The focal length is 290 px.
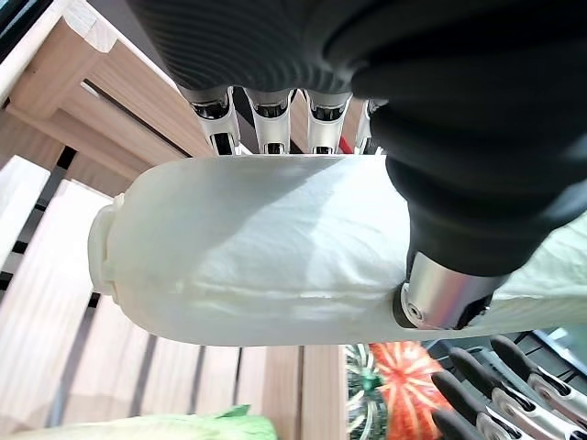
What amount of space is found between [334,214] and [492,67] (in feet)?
0.253

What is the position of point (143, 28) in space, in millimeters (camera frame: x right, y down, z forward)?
(-38, -50, 69)

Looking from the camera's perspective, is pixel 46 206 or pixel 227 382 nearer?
pixel 46 206

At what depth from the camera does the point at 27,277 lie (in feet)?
0.885

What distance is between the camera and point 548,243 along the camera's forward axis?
0.411ft

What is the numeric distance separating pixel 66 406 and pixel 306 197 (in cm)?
32.8

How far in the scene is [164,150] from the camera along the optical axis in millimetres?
370

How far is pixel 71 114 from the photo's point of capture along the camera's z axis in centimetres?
30.0

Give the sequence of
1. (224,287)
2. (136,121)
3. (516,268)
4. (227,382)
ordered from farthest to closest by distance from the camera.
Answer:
(227,382) > (136,121) > (224,287) > (516,268)

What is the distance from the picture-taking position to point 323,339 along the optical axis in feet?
0.394

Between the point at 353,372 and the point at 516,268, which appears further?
the point at 353,372

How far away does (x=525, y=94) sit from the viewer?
46 mm

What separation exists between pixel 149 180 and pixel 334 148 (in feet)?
0.292

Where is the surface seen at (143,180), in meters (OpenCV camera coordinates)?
(-0.064, -0.023, 0.118)

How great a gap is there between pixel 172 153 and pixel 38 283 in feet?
0.664

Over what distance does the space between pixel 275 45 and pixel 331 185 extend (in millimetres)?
66

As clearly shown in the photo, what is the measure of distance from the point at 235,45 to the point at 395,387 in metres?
0.676

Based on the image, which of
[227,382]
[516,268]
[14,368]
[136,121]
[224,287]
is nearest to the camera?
[516,268]

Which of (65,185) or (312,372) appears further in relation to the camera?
(312,372)

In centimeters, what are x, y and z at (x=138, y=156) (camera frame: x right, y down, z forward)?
(-20.4, -10.3, 36.6)

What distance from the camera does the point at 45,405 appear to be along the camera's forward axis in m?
0.262

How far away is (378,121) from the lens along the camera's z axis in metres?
0.064

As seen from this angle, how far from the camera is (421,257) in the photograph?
0.289 ft
